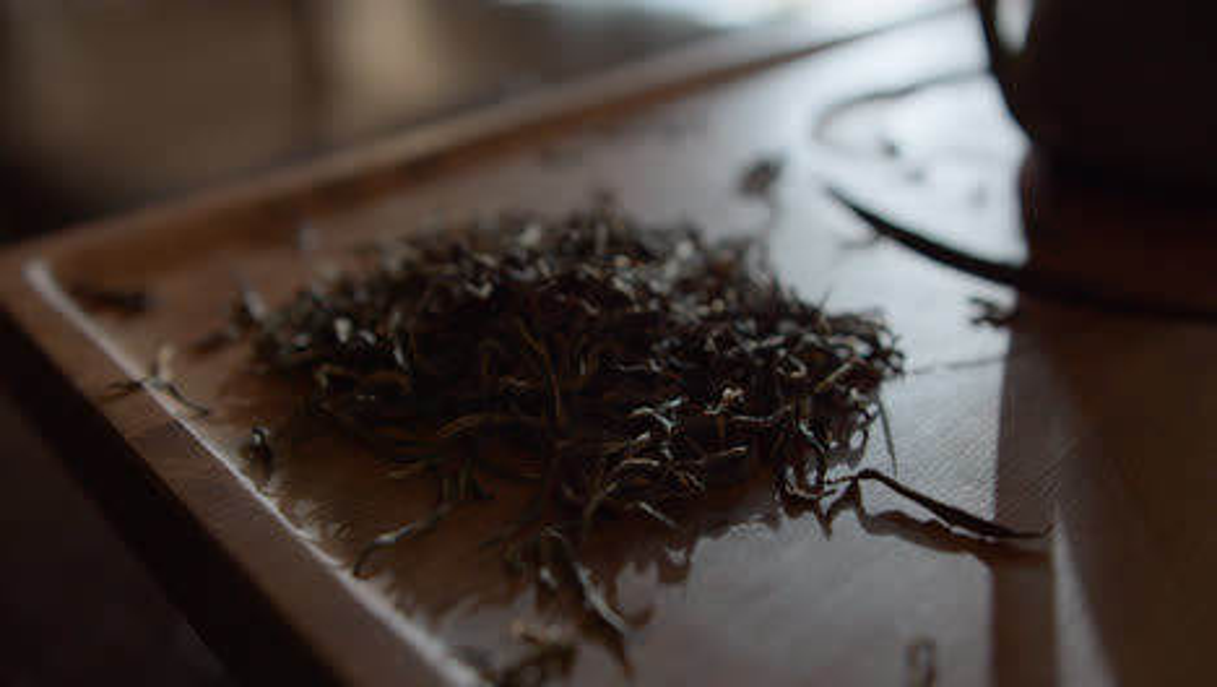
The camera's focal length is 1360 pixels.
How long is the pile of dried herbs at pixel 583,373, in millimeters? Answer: close to 115 millimeters
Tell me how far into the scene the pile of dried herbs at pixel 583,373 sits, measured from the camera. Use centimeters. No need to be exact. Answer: Looks like 20 centimeters.
